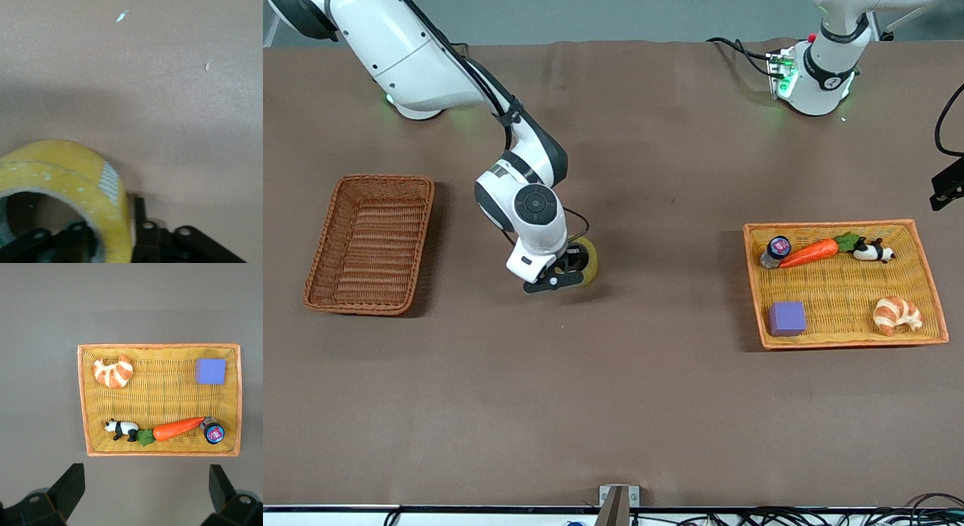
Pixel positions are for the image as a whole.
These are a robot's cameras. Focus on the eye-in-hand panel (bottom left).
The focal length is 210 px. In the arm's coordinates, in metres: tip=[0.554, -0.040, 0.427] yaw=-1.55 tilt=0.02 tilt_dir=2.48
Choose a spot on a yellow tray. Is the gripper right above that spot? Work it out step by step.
Yellow tray: at (158, 346)
Spot straight below the gripper: (158, 403)
Offset right in the picture ≈ 0.005 m
Offset up in the picture ≈ 0.147 m
Picture right, in the arm's axes = (cos(yaw), sin(yaw)) = (cos(-1.55), sin(-1.55)) = (0.021, -1.000)
Picture up, in the arm's axes = (-sin(yaw), cos(yaw)) = (1.000, 0.021)
Move = offset right × picture right + offset up × picture up = 0.005 × (0.021, -1.000) + 0.147 × (1.000, 0.021) = (0.147, -0.002) m
New position = tip + move = (0.554, -0.040) + (0.147, -0.002) = (0.701, -0.042) m
Distance to move = √(0.147² + (-0.002)²) = 0.147 m
Lined up (within 0.02 m)? 0.147 ≥ 0.02, so no
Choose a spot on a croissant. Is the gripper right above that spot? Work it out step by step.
Croissant: at (113, 371)
Spot straight below the gripper: (158, 403)
Offset right in the picture ≈ -0.109 m
Offset up in the picture ≈ 0.089 m
Picture right, in the arm's axes = (cos(yaw), sin(yaw)) = (cos(-1.55), sin(-1.55)) = (0.021, -1.000)
Picture up, in the arm's axes = (-sin(yaw), cos(yaw)) = (1.000, 0.021)
Move = offset right × picture right + offset up × picture up = -0.109 × (0.021, -1.000) + 0.089 × (1.000, 0.021) = (0.087, 0.111) m
New position = tip + move = (0.554, -0.040) + (0.087, 0.111) = (0.641, 0.071) m
Distance to move = √(0.087² + 0.111²) = 0.141 m
Lined up (within 0.02 m)? 0.141 ≥ 0.02, so no
